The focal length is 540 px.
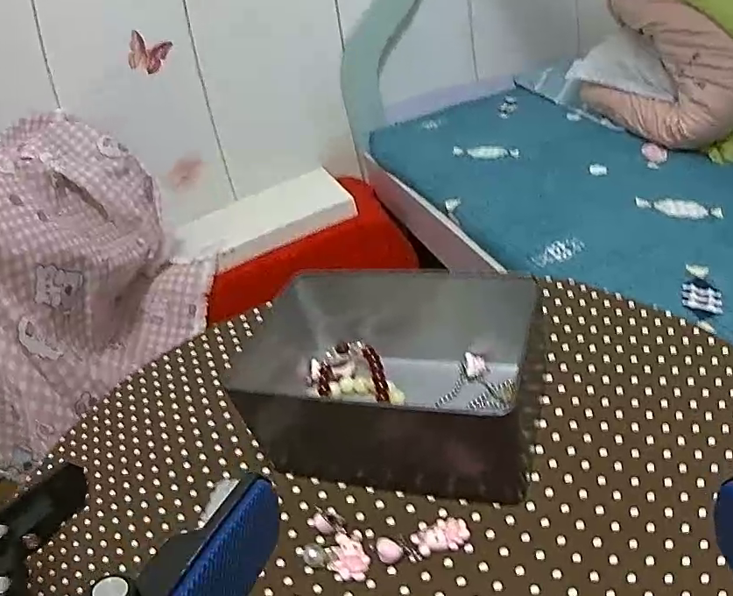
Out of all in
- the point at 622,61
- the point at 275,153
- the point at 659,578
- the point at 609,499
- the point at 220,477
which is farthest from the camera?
the point at 275,153

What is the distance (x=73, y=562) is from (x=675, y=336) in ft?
1.321

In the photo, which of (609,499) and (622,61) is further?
(622,61)

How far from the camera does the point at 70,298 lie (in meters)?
0.899

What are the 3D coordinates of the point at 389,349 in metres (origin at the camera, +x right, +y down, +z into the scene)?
(0.014, 0.031, 0.335)

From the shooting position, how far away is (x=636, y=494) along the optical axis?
0.718 ft

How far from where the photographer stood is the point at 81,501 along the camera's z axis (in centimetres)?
17.3

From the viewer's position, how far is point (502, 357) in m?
0.304

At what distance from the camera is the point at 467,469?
0.752ft

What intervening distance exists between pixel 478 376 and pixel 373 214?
1057mm

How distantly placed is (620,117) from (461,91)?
0.528 metres

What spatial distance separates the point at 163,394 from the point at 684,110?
116.8cm

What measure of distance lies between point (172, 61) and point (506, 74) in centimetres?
100.9

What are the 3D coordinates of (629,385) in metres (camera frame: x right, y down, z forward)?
(0.144, 0.048, 0.272)

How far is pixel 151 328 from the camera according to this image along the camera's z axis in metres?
1.194

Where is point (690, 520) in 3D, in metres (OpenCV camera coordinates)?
(0.142, 0.102, 0.198)

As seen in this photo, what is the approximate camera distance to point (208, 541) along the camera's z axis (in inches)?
3.55

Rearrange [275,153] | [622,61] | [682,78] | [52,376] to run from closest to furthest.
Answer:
[52,376]
[682,78]
[622,61]
[275,153]

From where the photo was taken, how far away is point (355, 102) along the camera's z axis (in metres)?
1.482

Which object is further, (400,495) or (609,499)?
(400,495)

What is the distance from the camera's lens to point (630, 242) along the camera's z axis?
0.847 metres

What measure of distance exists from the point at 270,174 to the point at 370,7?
54.9cm

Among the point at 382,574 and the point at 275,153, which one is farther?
the point at 275,153
